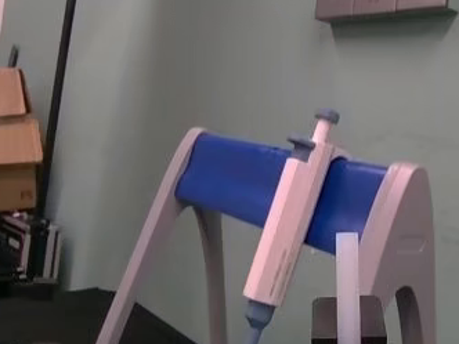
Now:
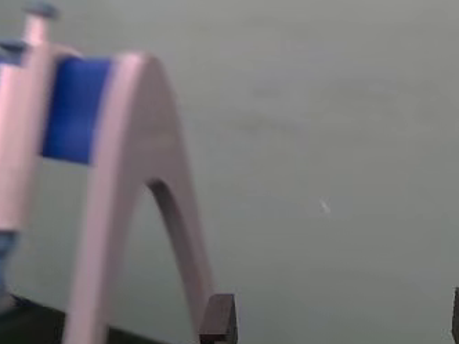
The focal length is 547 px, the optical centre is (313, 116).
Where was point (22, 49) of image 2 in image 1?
[311, 148]
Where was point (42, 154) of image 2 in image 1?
[305, 241]
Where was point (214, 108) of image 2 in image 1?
[435, 223]
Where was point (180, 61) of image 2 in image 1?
hidden
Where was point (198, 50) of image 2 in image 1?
[426, 164]
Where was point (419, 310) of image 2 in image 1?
out of view
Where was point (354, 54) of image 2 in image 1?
out of view
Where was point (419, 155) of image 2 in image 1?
out of view
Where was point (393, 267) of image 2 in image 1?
out of view
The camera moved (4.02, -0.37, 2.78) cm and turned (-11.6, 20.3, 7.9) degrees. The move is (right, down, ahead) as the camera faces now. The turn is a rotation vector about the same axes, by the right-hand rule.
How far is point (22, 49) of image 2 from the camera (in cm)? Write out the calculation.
Same point in image 1: (311, 148)
Lens distortion: small
Without the rotation = (311, 148) rotated by (11.6, -20.3, -7.9) degrees = (104, 48)
Parallax in x = 104 - 22 = 82 px
Pixels from centre = 104 - 313 = -209 px
Depth = (focal length × move right - pixels from centre × move ahead) / parallax = (547 × 4.02 - (-209) × 2.78) / 82 = (2198.94 - (-581.02)) / 82 = 2779.96 / 82 = 33.9 cm
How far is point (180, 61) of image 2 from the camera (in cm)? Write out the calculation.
Same point in image 1: hidden, so can't triangulate
Estimated depth ≈ 79.4 cm
